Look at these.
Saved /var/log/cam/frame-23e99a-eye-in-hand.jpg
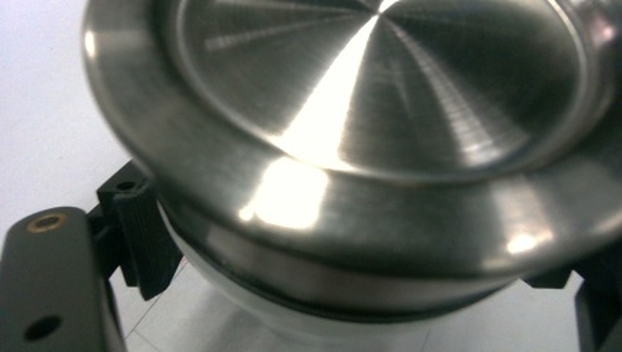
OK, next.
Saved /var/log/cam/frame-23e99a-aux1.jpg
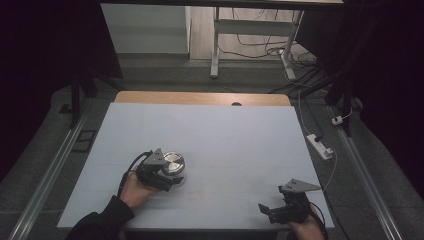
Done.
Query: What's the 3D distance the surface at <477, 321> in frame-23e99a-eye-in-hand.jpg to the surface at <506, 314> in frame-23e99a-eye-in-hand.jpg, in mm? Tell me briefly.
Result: Straight line: 12mm.
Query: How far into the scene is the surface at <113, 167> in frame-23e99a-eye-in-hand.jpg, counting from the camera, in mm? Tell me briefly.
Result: About 147mm.
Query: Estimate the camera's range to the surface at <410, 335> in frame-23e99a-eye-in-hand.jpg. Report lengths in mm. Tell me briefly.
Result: Roughly 106mm.
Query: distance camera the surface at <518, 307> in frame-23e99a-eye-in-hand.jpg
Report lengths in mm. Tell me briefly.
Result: Its depth is about 122mm.
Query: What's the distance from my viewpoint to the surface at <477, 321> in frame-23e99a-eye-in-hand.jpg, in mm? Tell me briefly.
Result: I'd estimate 119mm.
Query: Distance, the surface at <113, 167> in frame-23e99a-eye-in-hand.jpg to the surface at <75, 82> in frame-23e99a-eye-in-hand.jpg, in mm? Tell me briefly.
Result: Around 65mm.
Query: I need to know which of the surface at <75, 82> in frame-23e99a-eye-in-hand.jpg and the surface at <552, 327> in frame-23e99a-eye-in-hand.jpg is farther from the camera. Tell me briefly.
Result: the surface at <75, 82> in frame-23e99a-eye-in-hand.jpg
